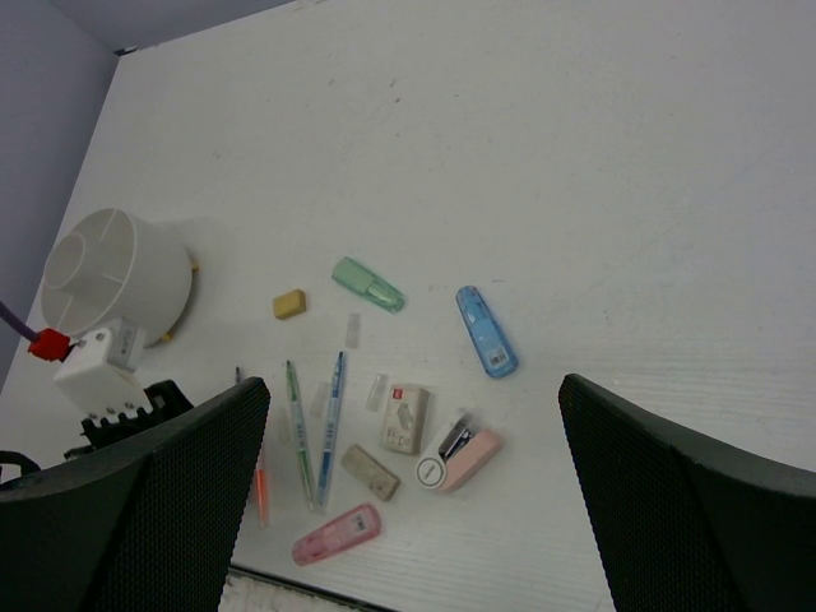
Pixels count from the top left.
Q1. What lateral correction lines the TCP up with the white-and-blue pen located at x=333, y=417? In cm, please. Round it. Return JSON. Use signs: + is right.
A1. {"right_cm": -8}

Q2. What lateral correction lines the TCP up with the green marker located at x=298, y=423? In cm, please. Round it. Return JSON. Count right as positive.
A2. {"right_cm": -11}

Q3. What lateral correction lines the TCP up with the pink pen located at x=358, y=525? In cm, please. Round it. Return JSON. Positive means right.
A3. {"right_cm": -5}

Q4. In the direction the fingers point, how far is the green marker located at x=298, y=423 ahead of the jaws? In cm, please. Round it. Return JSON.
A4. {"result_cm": 14}

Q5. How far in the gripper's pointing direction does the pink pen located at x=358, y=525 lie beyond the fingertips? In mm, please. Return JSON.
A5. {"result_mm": 46}

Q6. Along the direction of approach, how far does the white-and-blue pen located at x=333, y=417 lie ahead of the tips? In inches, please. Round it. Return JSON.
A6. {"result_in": 5}

